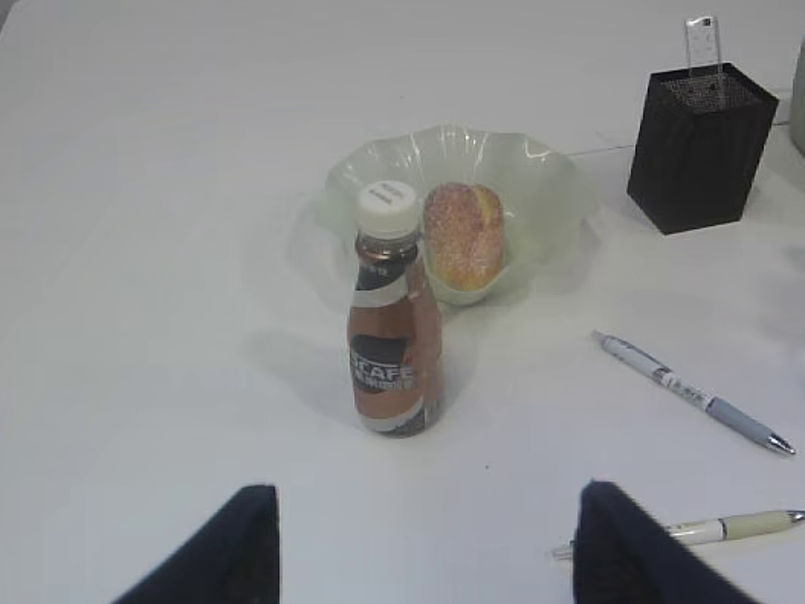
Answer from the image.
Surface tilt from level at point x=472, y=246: 38°
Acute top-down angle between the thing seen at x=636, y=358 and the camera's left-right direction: 49°
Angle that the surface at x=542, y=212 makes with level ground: 52°
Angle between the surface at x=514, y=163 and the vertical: 41°
